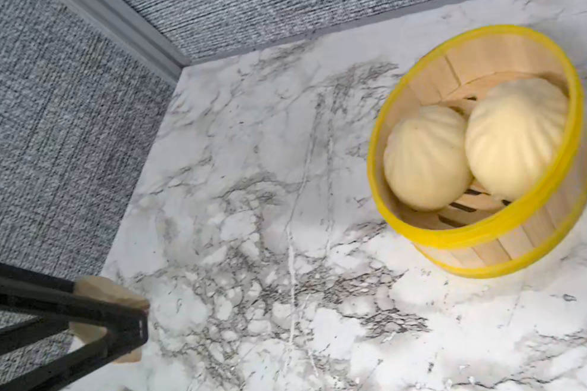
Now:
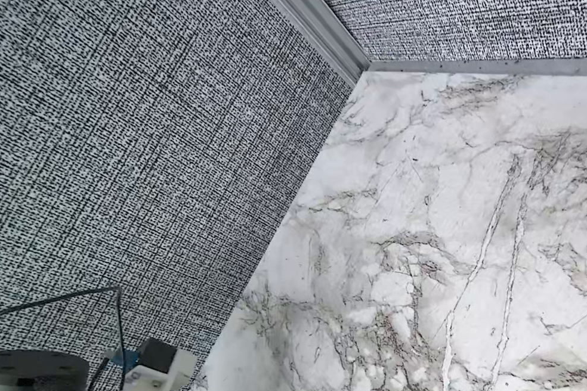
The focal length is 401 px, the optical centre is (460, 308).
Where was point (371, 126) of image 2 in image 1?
[198, 109]
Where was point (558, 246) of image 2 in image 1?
[358, 145]
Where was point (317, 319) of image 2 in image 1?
[174, 278]
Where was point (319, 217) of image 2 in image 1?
[161, 197]
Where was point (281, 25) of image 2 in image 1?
[86, 32]
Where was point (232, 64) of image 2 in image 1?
[37, 69]
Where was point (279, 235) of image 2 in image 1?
[123, 227]
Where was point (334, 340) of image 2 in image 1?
[193, 286]
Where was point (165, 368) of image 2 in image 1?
hidden
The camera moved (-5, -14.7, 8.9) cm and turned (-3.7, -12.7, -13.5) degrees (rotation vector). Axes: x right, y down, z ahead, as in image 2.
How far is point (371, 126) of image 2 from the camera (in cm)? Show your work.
In image 1: (198, 109)
Lens distortion: small, but non-square pixels can throw off triangulation
Depth by eye ≈ 52.7 cm
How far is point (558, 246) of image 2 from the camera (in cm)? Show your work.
In image 1: (358, 145)
Lens distortion: small, but non-square pixels can throw off triangulation
Depth by eye ≈ 32.5 cm
